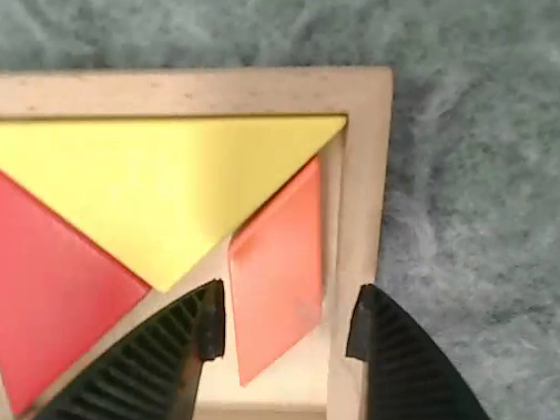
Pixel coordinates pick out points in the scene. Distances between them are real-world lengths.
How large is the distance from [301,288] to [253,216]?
0.080 feet

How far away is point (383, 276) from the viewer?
0.145m

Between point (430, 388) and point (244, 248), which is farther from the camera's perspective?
point (244, 248)

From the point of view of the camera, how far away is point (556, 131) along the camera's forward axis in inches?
4.99

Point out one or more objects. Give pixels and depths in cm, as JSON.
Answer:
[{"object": "big yellow triangle", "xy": [148, 180], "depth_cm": 12.4}, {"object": "big red triangle", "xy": [26, 286], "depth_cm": 13.4}, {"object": "orange parallelogram", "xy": [280, 257], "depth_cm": 13.2}]

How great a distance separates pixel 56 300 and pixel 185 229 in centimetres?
4.3

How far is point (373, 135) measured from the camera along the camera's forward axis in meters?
0.120

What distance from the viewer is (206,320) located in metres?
0.115

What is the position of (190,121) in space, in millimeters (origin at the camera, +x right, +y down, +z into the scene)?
(-21, -21, 118)

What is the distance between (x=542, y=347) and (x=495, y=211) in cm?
5.1

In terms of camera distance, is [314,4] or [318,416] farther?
[318,416]

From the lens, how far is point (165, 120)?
119mm

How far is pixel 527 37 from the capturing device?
118 mm

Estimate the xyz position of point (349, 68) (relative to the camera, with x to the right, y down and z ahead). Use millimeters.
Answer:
(16, -32, 115)

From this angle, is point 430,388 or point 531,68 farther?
point 531,68

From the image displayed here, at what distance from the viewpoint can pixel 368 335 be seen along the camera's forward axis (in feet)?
0.359

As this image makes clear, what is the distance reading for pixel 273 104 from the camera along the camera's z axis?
117 mm
